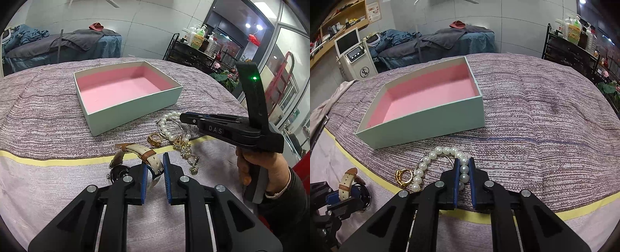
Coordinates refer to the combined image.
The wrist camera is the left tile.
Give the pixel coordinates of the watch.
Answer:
(139, 157)

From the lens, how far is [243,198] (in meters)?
0.133

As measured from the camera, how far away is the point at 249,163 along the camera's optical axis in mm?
126

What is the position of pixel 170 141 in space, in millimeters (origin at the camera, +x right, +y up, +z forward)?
(27, -27, 202)

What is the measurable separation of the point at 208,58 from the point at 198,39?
168mm

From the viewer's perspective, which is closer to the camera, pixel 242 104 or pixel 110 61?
pixel 110 61

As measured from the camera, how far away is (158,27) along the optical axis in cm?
97.1

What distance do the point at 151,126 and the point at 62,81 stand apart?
0.894 ft

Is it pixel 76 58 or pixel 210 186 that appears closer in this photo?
pixel 210 186

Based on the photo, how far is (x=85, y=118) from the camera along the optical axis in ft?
0.619

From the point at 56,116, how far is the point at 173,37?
1318 millimetres

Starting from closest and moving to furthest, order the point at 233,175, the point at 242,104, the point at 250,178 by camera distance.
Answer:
the point at 250,178, the point at 233,175, the point at 242,104

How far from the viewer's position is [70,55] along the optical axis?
0.548m

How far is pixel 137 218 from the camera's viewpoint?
10.5 centimetres

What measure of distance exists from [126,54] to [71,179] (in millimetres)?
1434

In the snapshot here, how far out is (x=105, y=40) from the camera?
639 millimetres

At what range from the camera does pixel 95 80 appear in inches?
9.58

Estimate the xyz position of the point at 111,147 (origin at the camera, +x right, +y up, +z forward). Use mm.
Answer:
(-64, -32, 167)
